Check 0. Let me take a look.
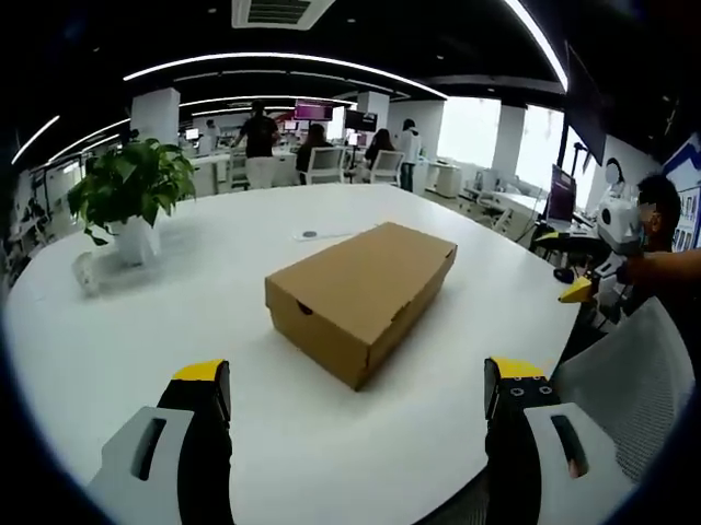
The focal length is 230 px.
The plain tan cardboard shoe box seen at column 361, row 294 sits 0.252 m from the camera.
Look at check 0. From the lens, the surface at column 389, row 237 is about 0.397 m away.
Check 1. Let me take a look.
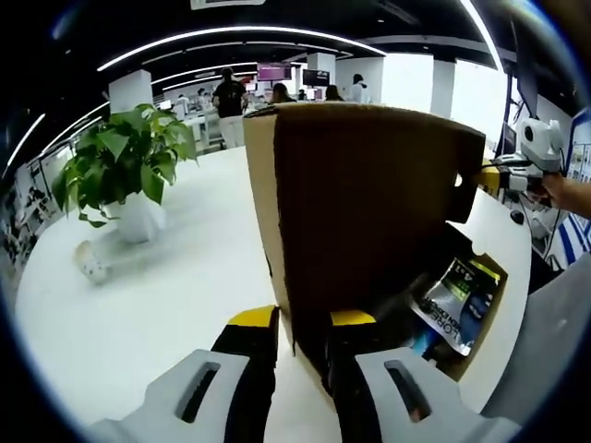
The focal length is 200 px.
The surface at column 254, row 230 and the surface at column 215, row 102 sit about 2.618 m from each other.
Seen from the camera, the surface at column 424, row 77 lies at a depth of 3.235 m.
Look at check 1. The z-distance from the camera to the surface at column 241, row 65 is 4.730 m.
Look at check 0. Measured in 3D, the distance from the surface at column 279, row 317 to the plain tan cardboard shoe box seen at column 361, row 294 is 0.113 m.
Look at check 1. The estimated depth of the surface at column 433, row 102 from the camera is 3.371 m.
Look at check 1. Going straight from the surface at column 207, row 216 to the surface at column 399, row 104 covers 5.605 m.
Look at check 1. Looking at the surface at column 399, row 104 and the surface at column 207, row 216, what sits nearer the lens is the surface at column 207, row 216.
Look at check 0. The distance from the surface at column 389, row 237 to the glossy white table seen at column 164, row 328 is 0.413 m.
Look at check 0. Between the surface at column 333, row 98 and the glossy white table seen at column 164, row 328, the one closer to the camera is the glossy white table seen at column 164, row 328.
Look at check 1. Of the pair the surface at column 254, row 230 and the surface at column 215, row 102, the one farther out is the surface at column 215, row 102.
